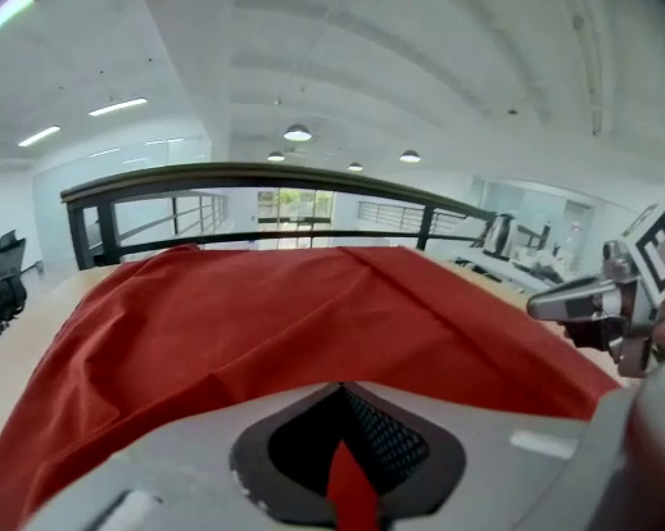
Seen from the camera, which is farther off, the spot at [425, 154] or the spot at [503, 173]?
Answer:
the spot at [425, 154]
Depth reading at the spot at [370, 185]?
Answer:
2.5 ft
For this image, determine the depth of the spot at [289, 312].
Answer:
0.9 ft
Check if the spot at [488, 190] is closer to camera than the spot at [460, 143]. True or false?
Answer:
false
Let me know the depth of the spot at [275, 167].
Answer:
2.0 ft
I need the actual distance from the spot at [503, 173] to the spot at [425, 154], not the on-screen one.
Answer:
7.8 ft
How much distance lies between the spot at [460, 143] and the spot at [289, 312], point to point?
Answer:
20.9 ft
